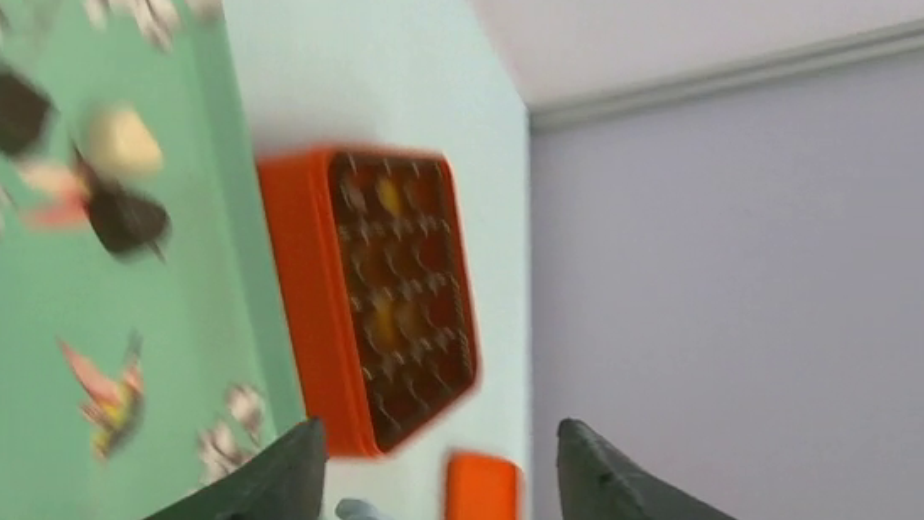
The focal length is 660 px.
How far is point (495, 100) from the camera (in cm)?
80.7
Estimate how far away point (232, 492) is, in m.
0.102
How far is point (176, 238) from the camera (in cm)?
32.1
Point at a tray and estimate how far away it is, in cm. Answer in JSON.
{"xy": [81, 387], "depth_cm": 26.9}
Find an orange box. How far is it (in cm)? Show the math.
Position in the image: (364, 220)
Edge pixels: (349, 149), (406, 439)
Size in pixels = sqrt((406 - 349)^2 + (439 - 149)^2) = 296 px
True size ≈ 18.0 cm
Distance = focal length * true size / size in pixels = 660 * 18.0 / 296 = 40.1 cm
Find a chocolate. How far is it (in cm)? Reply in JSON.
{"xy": [4, 110], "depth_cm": 23.1}
